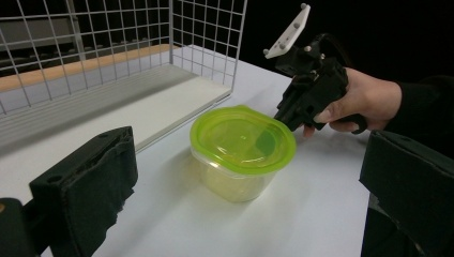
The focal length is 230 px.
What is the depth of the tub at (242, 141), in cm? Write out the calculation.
True size ≈ 9.7 cm
Opposite edges: (204, 181), (266, 115)
Size in the image = √((266 - 204)² + (181 - 115)²) = 91 px
Depth = focal length · true size / size in the image = 230 · 9.7 / 91 = 24.5 cm
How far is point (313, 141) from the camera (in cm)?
34.8
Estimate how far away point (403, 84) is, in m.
0.272
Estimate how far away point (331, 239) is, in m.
0.221
